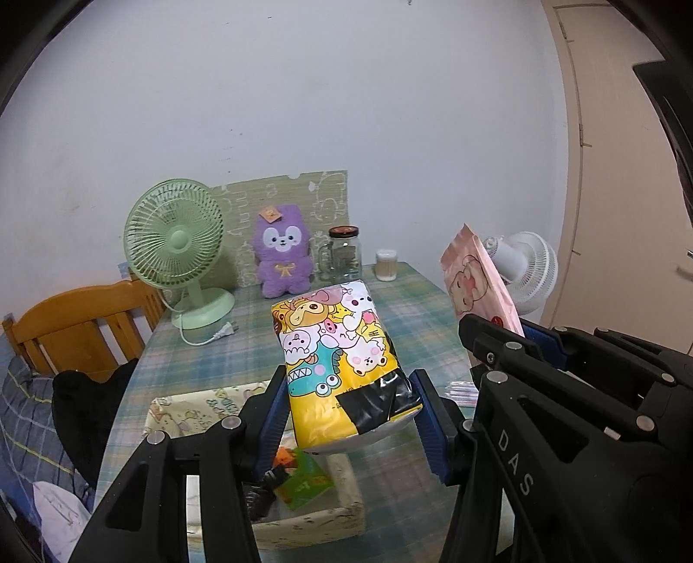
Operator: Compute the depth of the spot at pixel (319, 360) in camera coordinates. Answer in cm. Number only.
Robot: 10.4
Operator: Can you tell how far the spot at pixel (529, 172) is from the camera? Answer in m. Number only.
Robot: 0.795
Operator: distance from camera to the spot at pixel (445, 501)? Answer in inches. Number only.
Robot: 8.3
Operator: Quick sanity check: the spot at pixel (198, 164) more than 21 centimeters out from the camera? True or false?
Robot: True
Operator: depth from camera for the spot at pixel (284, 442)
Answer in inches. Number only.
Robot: 9.5
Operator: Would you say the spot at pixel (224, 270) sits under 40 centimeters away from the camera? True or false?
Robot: False
